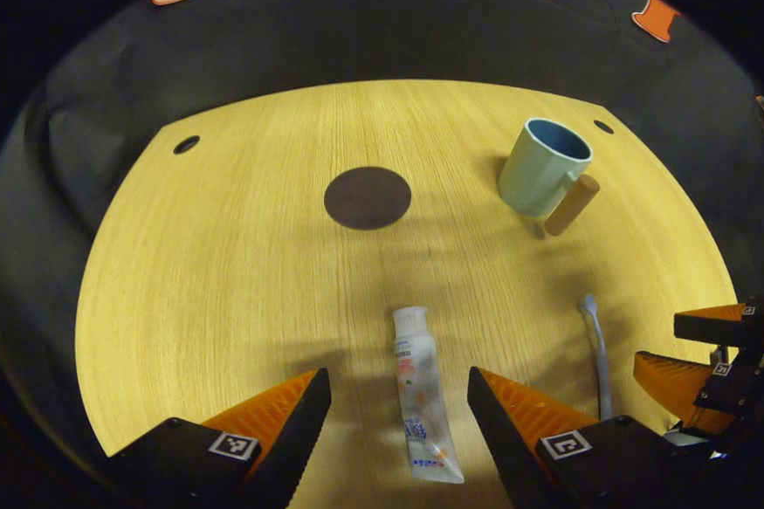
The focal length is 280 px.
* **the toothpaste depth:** 19 centimeters
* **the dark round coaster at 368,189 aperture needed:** 9 centimeters
